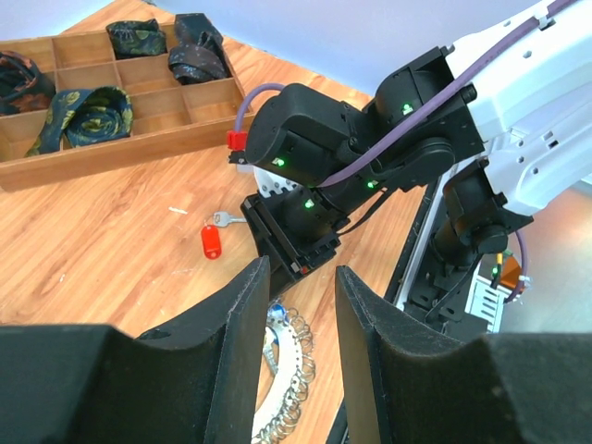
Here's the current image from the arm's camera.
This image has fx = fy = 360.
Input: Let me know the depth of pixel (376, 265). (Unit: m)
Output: Approx. 0.481 m.
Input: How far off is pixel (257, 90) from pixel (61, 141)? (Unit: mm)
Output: Approx. 286 mm.
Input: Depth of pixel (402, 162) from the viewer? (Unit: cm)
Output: Approx. 26.6 cm.
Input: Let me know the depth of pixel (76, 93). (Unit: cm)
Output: Approx. 47.0 cm.
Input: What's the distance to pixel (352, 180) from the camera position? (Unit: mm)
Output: Approx. 294 mm.
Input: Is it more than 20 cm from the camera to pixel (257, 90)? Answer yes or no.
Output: Yes.
